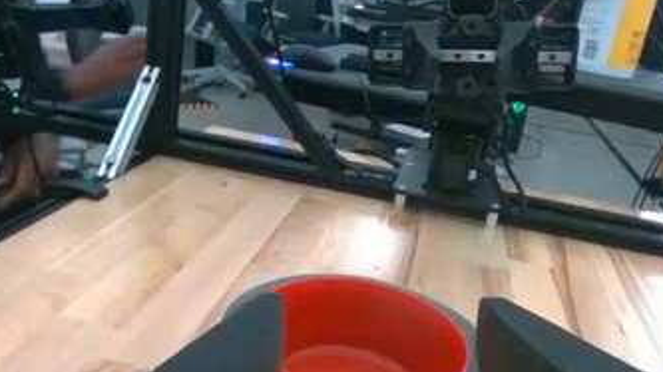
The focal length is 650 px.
In this image, which is closer: the spot at (82, 261) or the spot at (612, 34)?
spot at (82, 261)
The spot at (331, 297) vs the spot at (608, 249), which is nearer the lens?
spot at (331, 297)
Distance of the spot at (118, 138) from camera < 1 m?
yes
I want to know how far the spot at (403, 345) is from the camera. [m] Number only.
0.392
How far does the camera sit from the spot at (594, 267)? [m] Number only.
0.659
